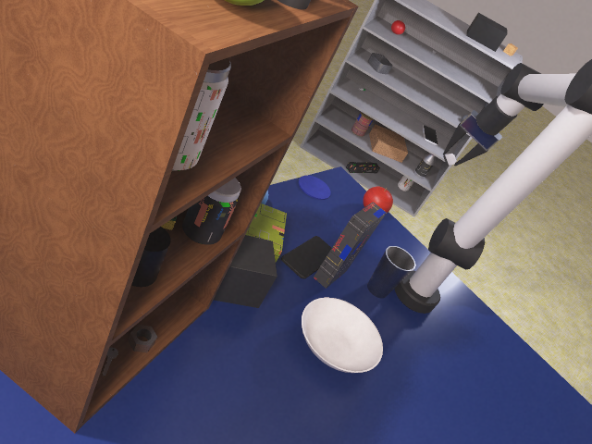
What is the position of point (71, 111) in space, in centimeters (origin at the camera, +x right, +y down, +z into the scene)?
(-21.2, -10.5, 54.2)

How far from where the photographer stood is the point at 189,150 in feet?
2.077

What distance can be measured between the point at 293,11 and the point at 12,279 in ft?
1.543

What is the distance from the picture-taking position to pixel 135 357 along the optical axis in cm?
91.9

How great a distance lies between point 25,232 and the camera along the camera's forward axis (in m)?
0.658

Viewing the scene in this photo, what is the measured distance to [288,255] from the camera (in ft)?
4.131

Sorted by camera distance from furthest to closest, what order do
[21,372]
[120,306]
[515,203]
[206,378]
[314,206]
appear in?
[314,206] > [515,203] > [206,378] > [21,372] > [120,306]

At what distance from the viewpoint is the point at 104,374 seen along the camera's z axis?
0.873 meters

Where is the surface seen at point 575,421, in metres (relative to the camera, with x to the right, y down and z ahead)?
(0.617, 0.440, 1.262)

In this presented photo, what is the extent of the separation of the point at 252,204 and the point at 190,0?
428mm

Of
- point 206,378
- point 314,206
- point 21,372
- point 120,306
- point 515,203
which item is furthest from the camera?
point 314,206

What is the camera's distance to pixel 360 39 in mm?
2673

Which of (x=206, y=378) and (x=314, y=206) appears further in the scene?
(x=314, y=206)

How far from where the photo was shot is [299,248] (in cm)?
129.3

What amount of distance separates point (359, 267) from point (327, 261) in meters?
0.156

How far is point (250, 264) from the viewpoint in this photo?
1.057m

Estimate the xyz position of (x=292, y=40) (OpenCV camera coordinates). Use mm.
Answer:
(-4, -241, 758)

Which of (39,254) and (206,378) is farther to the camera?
(206,378)

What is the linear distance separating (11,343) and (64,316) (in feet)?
0.481

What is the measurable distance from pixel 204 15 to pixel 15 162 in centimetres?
27.3

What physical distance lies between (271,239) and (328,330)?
8.57 inches

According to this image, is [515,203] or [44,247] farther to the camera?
[515,203]

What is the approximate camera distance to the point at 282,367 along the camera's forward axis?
1040mm
